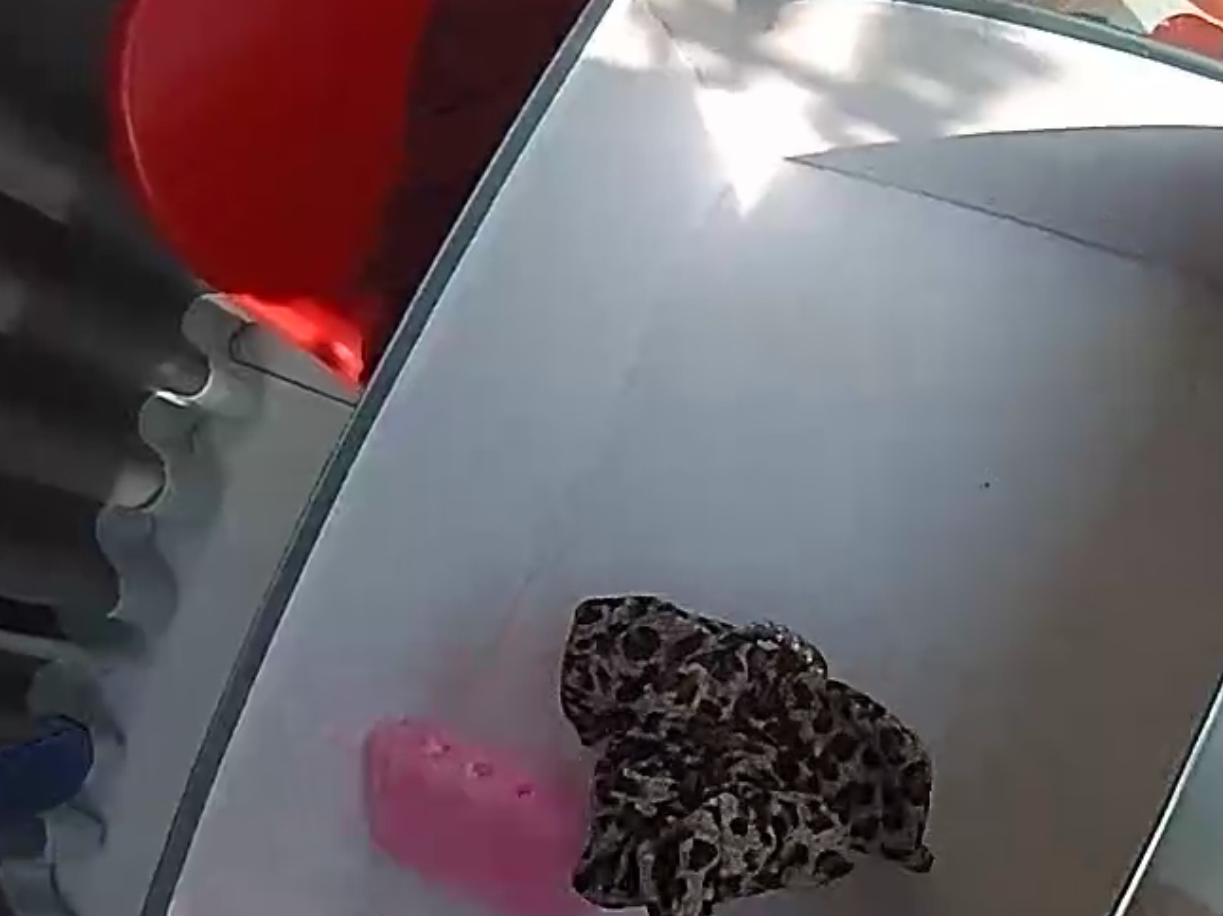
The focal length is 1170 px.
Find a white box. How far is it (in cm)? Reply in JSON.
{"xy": [926, 334], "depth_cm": 32.3}
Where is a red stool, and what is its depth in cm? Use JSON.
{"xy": [264, 44], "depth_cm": 61.0}
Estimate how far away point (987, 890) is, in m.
0.289
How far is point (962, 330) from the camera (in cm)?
32.0
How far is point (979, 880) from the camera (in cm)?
29.0
